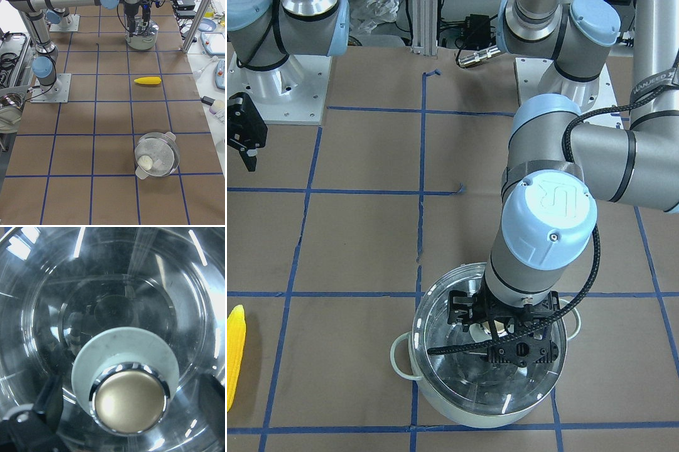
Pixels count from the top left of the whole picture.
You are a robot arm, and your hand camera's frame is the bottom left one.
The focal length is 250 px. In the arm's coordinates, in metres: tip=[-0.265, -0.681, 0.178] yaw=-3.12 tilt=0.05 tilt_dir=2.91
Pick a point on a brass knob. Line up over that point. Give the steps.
Brass knob: pixel (133, 401)
Spot straight below the gripper: (130, 384)
Offset right in the picture ≈ 0.000 m
Offset up in the picture ≈ 0.001 m
Picture right, in the arm's axes = (cos(yaw), sin(yaw)) = (cos(-3.12), sin(-3.12)) = (-1.000, -0.022)
Picture up, in the arm's axes = (-sin(yaw), cos(yaw)) = (0.022, -1.000)
Move = offset right × picture right + offset up × picture up = 0.000 × (-1.000, -0.022) + 0.001 × (0.022, -1.000) = (0.000, -0.001) m
Goal = tip + move = (-0.265, -0.681) + (0.000, -0.001) = (-0.265, -0.682) m
Distance to move = √(0.000² + (-0.001)²) = 0.001 m
Lined up to begin with (within 0.02 m)? 0.001 < 0.02, so yes
